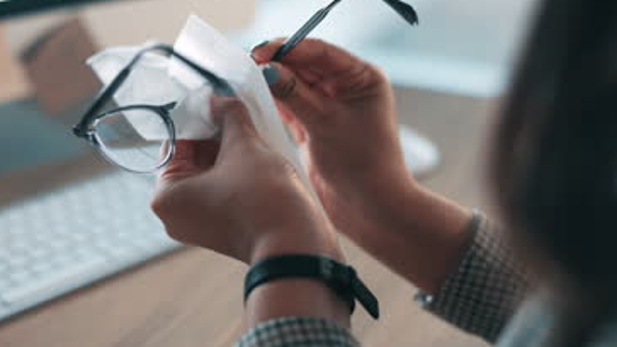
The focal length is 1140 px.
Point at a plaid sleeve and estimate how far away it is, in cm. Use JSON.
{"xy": [481, 284], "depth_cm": 66.1}
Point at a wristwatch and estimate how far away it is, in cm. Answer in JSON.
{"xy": [315, 271], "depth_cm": 58.2}
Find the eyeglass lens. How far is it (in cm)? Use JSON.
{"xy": [135, 138], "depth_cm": 66.7}
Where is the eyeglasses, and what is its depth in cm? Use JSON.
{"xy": [158, 119], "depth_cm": 64.9}
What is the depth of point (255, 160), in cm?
62.8
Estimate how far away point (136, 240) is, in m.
0.72
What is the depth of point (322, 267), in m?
0.58
